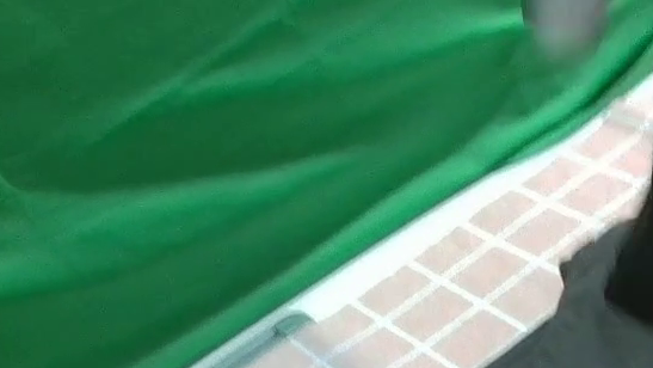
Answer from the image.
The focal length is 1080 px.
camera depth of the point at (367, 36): 68.8 cm
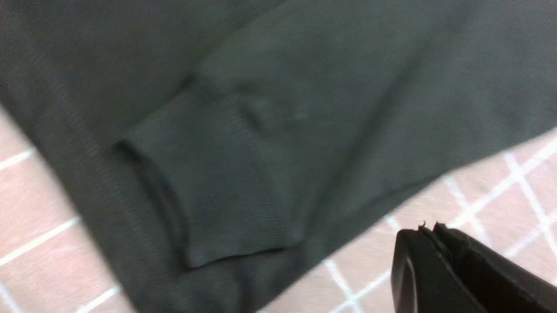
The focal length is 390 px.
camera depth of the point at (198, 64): 22.3 cm
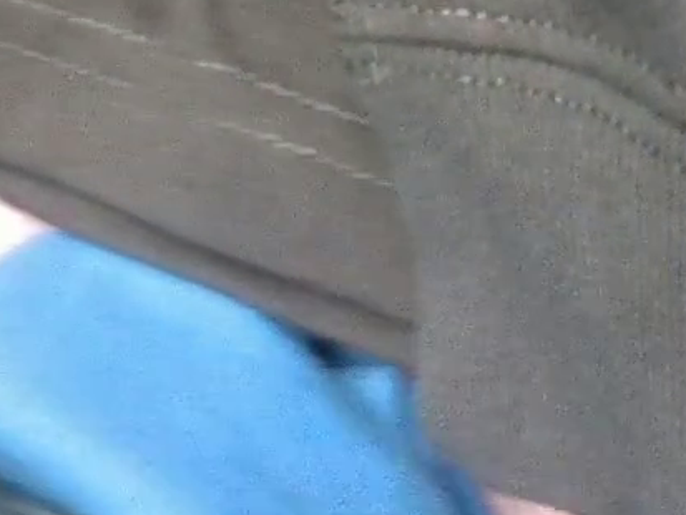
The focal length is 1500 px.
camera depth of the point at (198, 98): 17.7 cm
